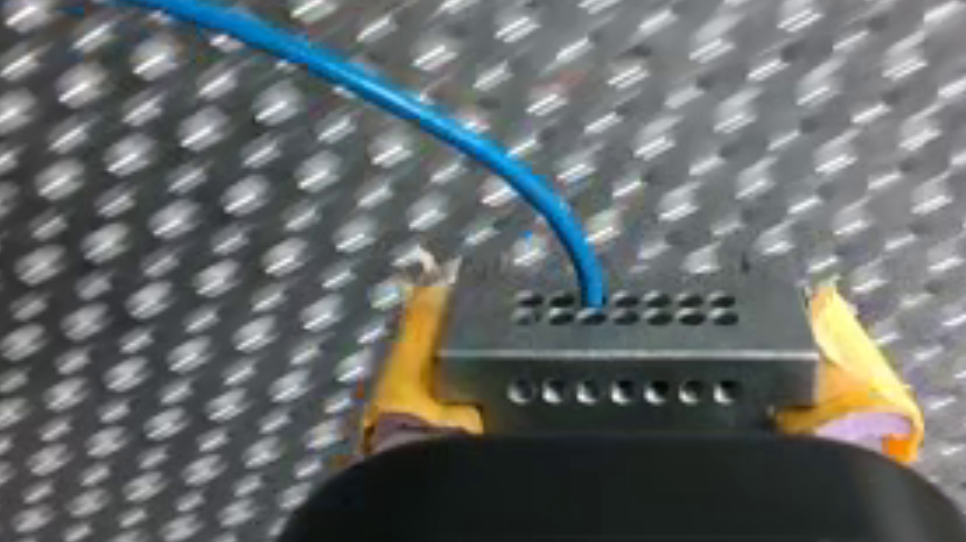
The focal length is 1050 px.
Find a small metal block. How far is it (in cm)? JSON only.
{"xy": [680, 361], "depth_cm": 11.0}
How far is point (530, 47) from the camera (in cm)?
24.0
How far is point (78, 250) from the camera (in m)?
0.27
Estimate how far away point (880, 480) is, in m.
0.08
